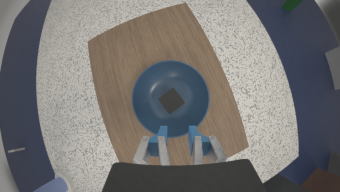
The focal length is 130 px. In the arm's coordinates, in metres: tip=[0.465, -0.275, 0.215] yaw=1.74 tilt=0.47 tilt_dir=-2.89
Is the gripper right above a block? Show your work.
Block: pixel (171, 101)
Spot straight below the gripper: (176, 120)
Error right in the image ≈ -0.011 m
Error up in the image ≈ 0.042 m
Image right, in the arm's axes = (cos(yaw), sin(yaw)) = (cos(1.74), sin(1.74)) = (-0.168, 0.986)
Image up, in the arm's axes = (-sin(yaw), cos(yaw)) = (-0.986, -0.168)
Move = error right × image right + error up × image up = -0.011 × (-0.168, 0.986) + 0.042 × (-0.986, -0.168) = (-0.040, -0.018) m
New position = tip + move = (0.465, -0.275) + (-0.040, -0.018) = (0.425, -0.293) m
Distance to move = √((-0.040)² + (-0.018)²) = 0.044 m
Lined up (within 0.02 m)? 0.044 ≥ 0.02, so no
